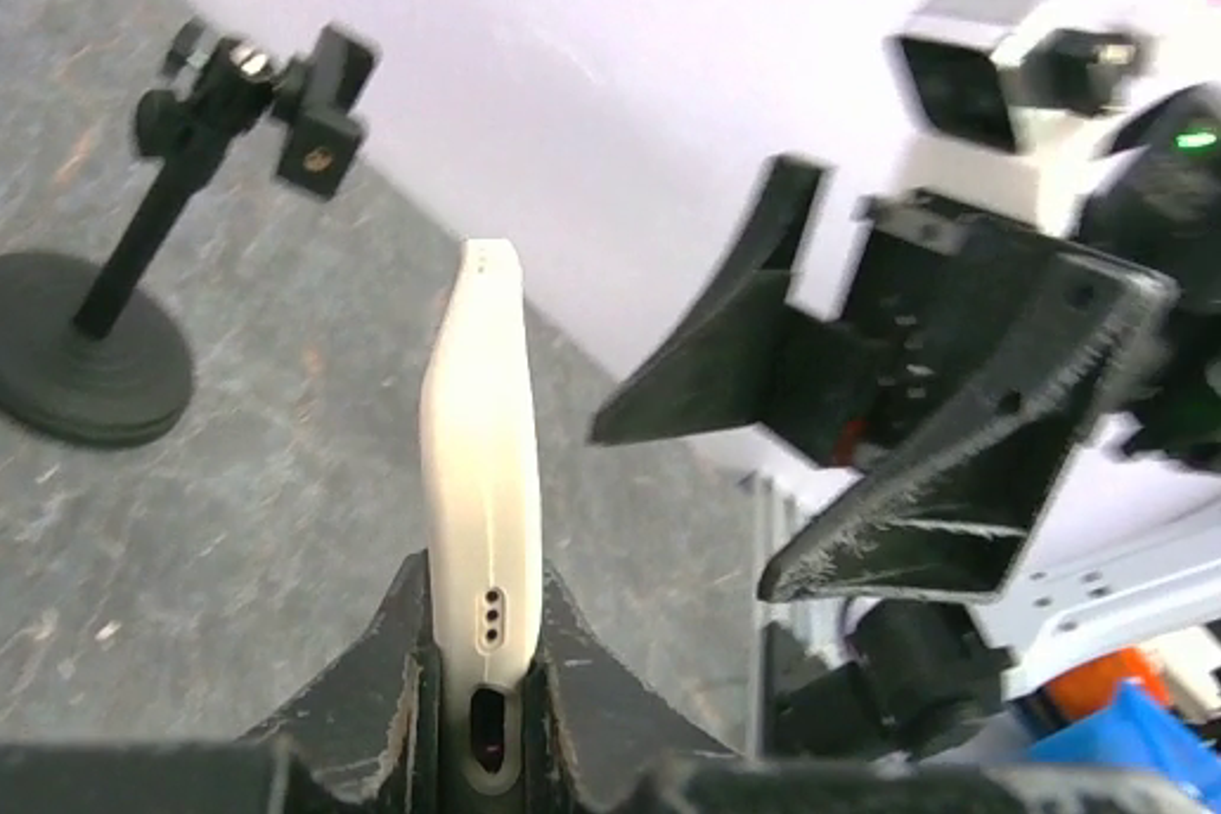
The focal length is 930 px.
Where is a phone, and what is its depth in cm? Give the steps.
Pixel: (479, 457)
Endpoints: (431, 588), (540, 583)
Apparent size = sqrt((540 - 431)^2 + (588 - 583)^2) = 109 px
Actual size ≈ 1.2 cm
Depth = focal length * actual size / apparent size = 930 * 1.2 / 109 = 10.2 cm
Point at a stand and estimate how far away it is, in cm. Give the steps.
Pixel: (57, 339)
Endpoints: (20, 421), (271, 57)
Apparent size = sqrt((271 - 20)^2 + (421 - 57)^2) = 442 px
Actual size ≈ 18.5 cm
Depth = focal length * actual size / apparent size = 930 * 18.5 / 442 = 38.9 cm
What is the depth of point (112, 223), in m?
0.515
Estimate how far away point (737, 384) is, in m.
0.341
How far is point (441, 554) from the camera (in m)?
0.102
